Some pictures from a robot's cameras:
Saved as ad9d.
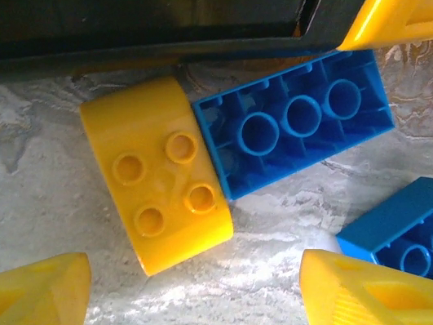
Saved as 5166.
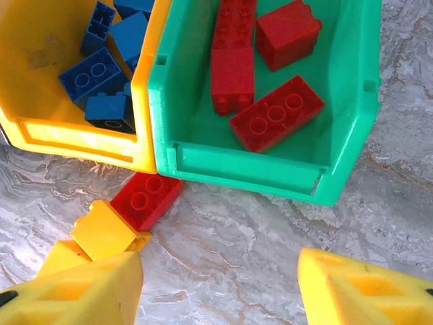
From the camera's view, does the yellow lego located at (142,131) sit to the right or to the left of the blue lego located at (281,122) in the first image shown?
left
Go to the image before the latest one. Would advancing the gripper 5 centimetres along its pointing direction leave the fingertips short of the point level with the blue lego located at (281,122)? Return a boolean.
false
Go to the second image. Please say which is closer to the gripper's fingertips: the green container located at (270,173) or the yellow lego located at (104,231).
the green container
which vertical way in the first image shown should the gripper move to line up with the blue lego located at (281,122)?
up
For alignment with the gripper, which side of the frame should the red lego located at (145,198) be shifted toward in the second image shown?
right
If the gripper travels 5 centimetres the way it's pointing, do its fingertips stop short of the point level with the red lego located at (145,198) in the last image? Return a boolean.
true
